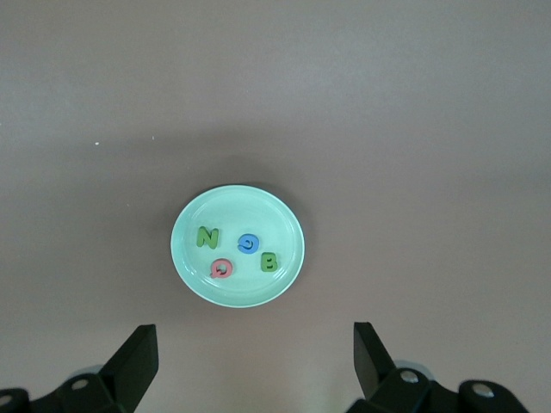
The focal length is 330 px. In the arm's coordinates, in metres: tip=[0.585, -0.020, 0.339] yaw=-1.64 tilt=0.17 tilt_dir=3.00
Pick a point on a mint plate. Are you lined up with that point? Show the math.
Mint plate: pixel (238, 205)
Spot straight below the gripper: (270, 183)
Gap right in the picture ≈ -0.049 m
Gap up in the picture ≈ -0.032 m
Picture right, in the arm's axes = (cos(yaw), sin(yaw)) = (cos(-1.64), sin(-1.64)) = (-0.069, -0.998)
Picture up, in the arm's axes = (-sin(yaw), cos(yaw)) = (0.998, -0.069)
Move = gap right × picture right + gap up × picture up = -0.049 × (-0.069, -0.998) + (-0.032) × (0.998, -0.069) = (-0.029, 0.051) m
Goal = tip + move = (0.585, -0.020) + (-0.029, 0.051) = (0.556, 0.031) m
Distance to move = √((-0.029)² + 0.051²) = 0.059 m
Lined up (within 0.02 m)? 0.059 ≥ 0.02, so no
